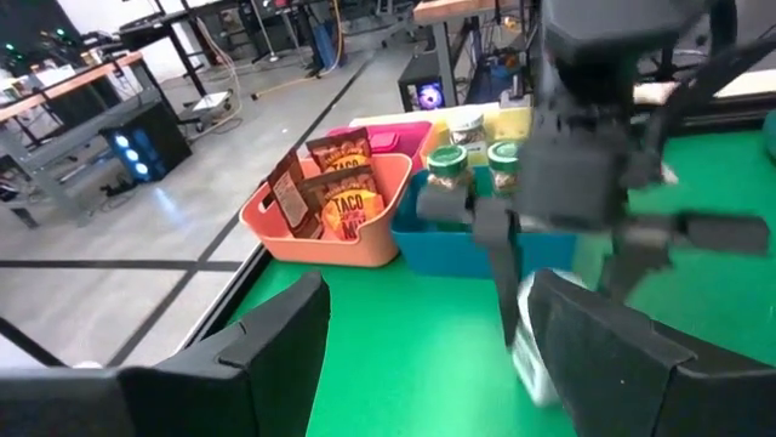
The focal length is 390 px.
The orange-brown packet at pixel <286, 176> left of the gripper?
Yep
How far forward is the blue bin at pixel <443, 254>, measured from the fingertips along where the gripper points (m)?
Projected onto the approach axis, the distance from the fingertips to the blue bin at pixel <443, 254> comes to 0.287 metres.
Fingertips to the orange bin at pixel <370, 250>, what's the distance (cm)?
The gap from the gripper tips to the orange bin at pixel <370, 250> is around 35.6 centimetres.
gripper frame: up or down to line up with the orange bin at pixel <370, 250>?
For pointing at the orange bin at pixel <370, 250>, the required vertical shift in the tool frame is down.
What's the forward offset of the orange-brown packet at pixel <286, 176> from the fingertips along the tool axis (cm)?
Along the tool axis, the orange-brown packet at pixel <286, 176> sits beyond the tool tip by 38.4 centimetres.
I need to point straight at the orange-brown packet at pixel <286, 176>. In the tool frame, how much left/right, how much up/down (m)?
The sideways and vertical offset from the gripper's axis to the orange-brown packet at pixel <286, 176> is 0.143 metres to the left and 0.058 metres down.
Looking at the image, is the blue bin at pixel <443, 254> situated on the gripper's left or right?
In the photo, the blue bin at pixel <443, 254> is found to the right of the gripper.
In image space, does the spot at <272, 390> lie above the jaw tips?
Nope.
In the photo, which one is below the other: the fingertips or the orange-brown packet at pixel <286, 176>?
In the photo, the fingertips are below the orange-brown packet at pixel <286, 176>.
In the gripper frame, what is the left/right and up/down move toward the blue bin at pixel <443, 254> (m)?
The alignment correction needed for the blue bin at pixel <443, 254> in the tool frame is 0.043 metres to the right and 0.120 metres down.
